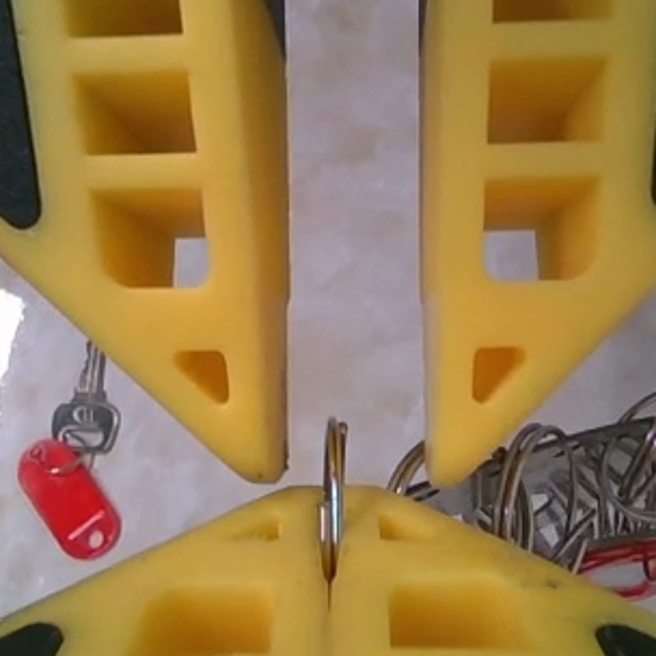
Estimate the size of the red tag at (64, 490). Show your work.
Actual size ≈ 4.9 cm
Edge pixels: (33, 444), (105, 552)
Apparent size = √((105 - 33)² + (552 - 444)²) = 130 px
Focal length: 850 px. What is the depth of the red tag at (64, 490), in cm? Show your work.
Distance = focal length × actual size / apparent size = 850 × 4.9 / 130 = 32.0 cm
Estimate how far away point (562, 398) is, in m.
0.349
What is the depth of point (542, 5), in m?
0.089
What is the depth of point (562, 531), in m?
0.314
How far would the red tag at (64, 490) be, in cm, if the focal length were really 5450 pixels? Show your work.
Distance = focal length × actual size / apparent size = 5450 × 4.9 / 130 = 205.4 cm
